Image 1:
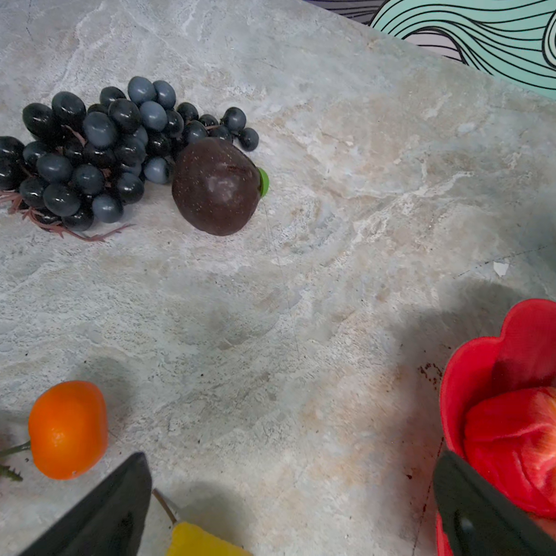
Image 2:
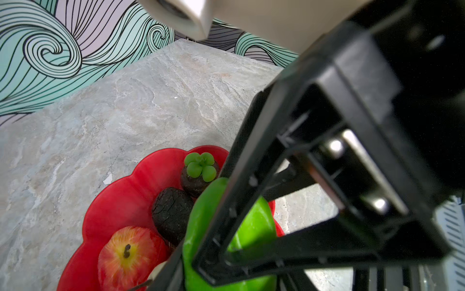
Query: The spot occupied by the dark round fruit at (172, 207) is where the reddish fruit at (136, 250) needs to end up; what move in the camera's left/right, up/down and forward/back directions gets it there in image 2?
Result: Right: 2.3 centimeters, up: 2.8 centimeters, forward: 4.0 centimeters
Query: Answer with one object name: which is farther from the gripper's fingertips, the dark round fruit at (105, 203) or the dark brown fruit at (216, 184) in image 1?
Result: The dark round fruit
